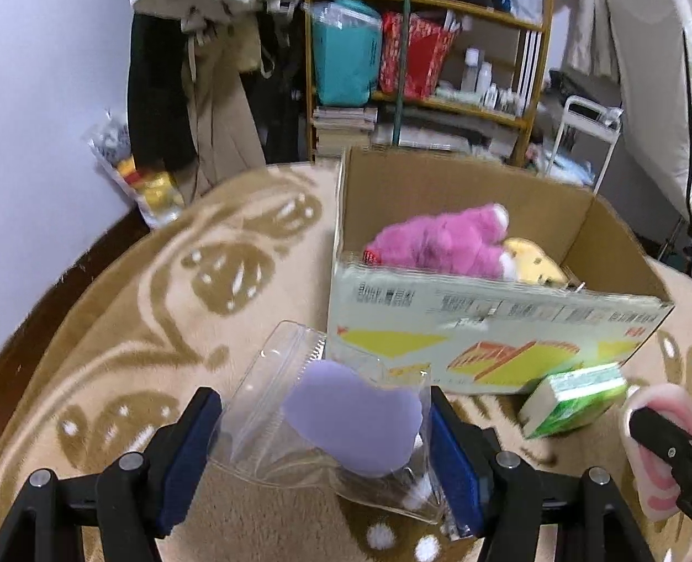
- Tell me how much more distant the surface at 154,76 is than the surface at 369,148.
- Along the viewing axis, the surface at 154,76 lies beyond the surface at 369,148 by 422 millimeters.
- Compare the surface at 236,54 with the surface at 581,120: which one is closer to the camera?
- Between the surface at 236,54 and the surface at 581,120, the one closer to the camera is the surface at 581,120.
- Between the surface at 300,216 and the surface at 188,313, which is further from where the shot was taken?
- Ranking the surface at 188,313 and the surface at 300,216 by depth, the farther comes out as the surface at 300,216.
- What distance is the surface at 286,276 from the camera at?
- In this image, the depth of the surface at 286,276 is roughly 313 millimeters.
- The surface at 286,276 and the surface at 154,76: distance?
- Measured point to point, the surface at 286,276 and the surface at 154,76 are 776 millimeters apart.
